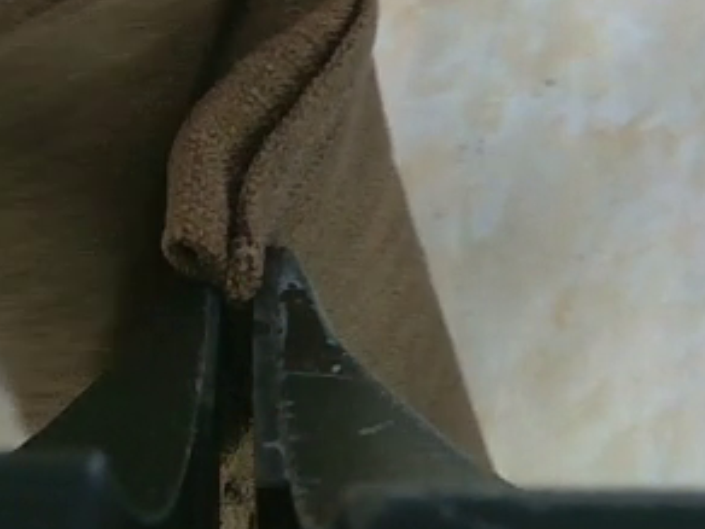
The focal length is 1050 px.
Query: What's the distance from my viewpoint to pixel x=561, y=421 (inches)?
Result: Around 13.0 inches.
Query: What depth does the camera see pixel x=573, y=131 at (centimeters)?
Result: Around 28.0 centimeters.
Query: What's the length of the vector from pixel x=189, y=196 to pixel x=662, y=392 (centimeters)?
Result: Around 28.4 centimeters.
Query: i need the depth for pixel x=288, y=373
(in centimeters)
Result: Around 10.0 centimeters.
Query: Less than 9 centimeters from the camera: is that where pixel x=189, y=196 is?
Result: No.
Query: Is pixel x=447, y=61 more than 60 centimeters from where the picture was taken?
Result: No.
